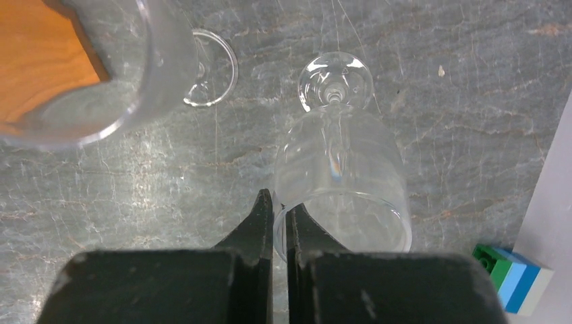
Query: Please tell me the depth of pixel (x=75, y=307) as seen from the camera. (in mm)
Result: About 30mm.
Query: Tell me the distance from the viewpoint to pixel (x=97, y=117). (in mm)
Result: About 266mm.
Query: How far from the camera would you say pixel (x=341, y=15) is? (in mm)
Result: About 264mm.
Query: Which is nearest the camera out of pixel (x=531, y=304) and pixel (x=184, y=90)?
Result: Pixel (x=184, y=90).
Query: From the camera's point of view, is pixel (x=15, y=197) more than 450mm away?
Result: No.
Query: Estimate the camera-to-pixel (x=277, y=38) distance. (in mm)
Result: About 264mm.
